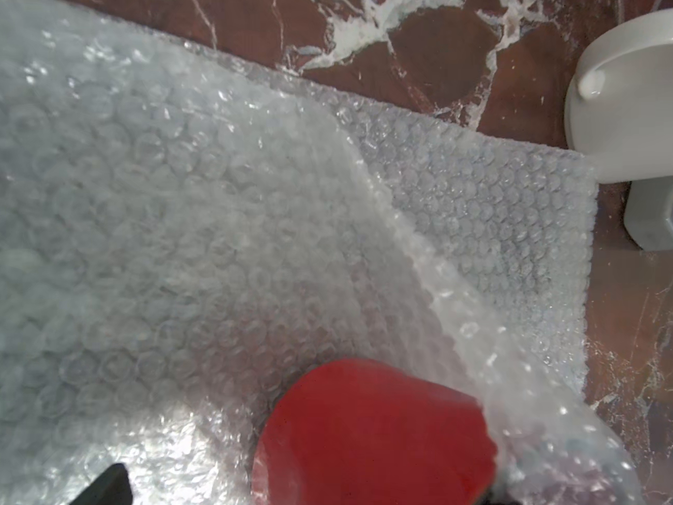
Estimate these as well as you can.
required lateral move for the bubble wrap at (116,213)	left
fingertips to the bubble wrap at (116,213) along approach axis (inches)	2
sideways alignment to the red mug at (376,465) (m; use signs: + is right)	+0.02
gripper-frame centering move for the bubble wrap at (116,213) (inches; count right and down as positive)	-2, -2
